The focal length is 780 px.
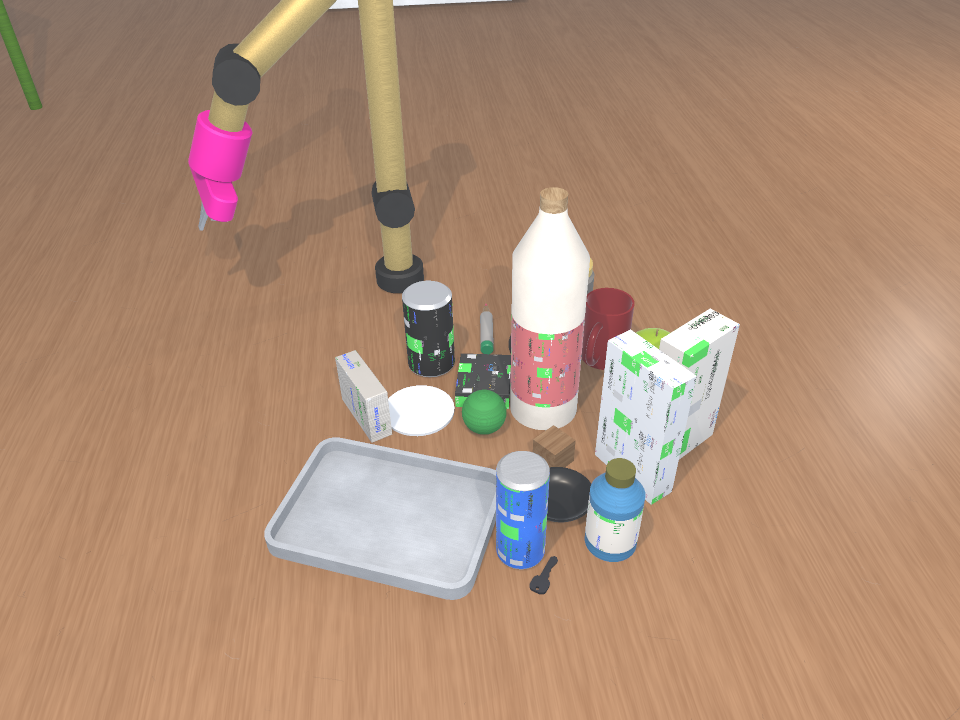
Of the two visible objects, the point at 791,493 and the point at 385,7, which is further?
the point at 385,7

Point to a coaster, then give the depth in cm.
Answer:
(420, 410), 102.3 cm

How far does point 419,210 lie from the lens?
1451 millimetres

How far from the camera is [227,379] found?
3.554ft

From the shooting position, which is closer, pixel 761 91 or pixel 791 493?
pixel 791 493

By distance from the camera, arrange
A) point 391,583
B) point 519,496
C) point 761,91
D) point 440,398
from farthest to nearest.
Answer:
point 761,91 > point 440,398 > point 391,583 > point 519,496

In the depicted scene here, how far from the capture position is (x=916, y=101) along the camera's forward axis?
5.988 feet

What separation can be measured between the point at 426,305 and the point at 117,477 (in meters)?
0.432

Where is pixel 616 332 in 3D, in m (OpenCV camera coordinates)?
(0.184, -0.037, 1.047)

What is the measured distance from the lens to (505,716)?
2.332 ft

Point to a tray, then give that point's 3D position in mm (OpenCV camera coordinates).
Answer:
(388, 517), at (-104, 180, 887)

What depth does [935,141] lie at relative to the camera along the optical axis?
1653mm

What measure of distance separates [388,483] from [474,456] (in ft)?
0.367

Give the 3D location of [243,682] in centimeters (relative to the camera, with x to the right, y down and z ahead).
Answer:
(-22.5, 30.7, 74.0)

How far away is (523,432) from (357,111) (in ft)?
3.694

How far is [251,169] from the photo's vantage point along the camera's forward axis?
1.595m

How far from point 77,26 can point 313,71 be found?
35.57 inches

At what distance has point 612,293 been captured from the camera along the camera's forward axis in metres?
1.081

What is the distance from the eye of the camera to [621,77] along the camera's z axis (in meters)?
1.975
